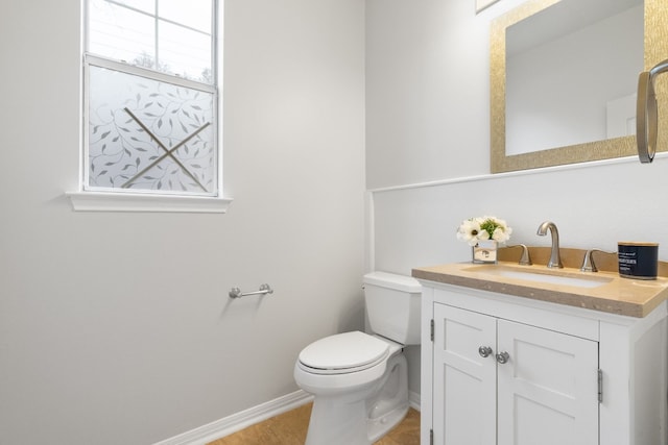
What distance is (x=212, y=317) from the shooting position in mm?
1653

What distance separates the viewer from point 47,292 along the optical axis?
4.21 feet

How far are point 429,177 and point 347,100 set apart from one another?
79 cm

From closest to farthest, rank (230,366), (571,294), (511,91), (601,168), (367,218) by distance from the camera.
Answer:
(571,294) < (601,168) < (511,91) < (230,366) < (367,218)

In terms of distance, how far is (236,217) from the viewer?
1.72m

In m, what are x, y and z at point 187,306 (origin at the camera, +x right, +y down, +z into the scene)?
(-0.70, 0.40, 1.59)

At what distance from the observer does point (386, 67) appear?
2.05m

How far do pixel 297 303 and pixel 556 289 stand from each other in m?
1.37

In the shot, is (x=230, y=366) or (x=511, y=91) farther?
(x=230, y=366)

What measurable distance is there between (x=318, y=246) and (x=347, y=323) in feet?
1.82

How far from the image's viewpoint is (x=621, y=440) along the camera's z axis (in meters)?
0.75

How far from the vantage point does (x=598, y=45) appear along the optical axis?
1190 millimetres

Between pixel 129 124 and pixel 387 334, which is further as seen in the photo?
pixel 387 334

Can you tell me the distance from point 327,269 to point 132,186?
113 cm

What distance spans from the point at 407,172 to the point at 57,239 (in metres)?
1.66

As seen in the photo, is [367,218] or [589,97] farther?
[367,218]

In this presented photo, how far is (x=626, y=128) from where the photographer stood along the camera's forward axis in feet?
3.64

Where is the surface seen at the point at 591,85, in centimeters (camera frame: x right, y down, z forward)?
(93, -50, 120)

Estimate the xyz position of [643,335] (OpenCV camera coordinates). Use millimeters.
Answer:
(783, 285, 838)

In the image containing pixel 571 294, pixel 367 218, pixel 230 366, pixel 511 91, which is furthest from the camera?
pixel 367 218

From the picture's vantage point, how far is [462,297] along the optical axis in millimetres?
1088

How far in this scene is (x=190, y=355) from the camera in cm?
159

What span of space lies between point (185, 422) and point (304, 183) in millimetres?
1352
